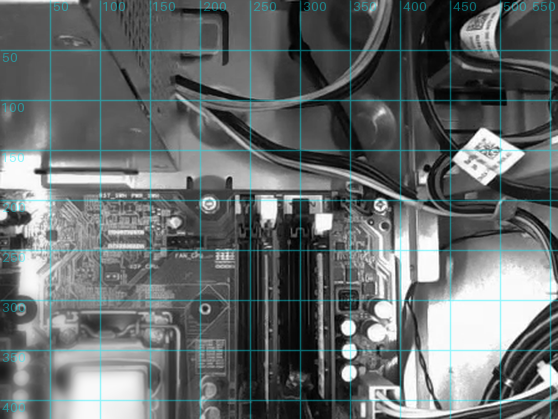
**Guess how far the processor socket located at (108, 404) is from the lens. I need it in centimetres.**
Roughly 18.9 cm from the viewpoint.

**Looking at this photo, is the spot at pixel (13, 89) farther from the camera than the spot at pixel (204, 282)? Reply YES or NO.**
NO.

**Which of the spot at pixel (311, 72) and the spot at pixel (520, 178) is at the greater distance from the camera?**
The spot at pixel (311, 72), I'd say.

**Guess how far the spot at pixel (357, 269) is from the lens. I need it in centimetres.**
The depth is 21.0 cm.

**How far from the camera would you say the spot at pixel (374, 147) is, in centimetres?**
The spot at pixel (374, 147) sits about 22.7 cm away.

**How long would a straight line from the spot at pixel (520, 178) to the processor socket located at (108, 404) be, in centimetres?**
I'd say 16.7 cm.

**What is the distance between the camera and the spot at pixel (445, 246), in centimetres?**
Approximately 22.9 cm.

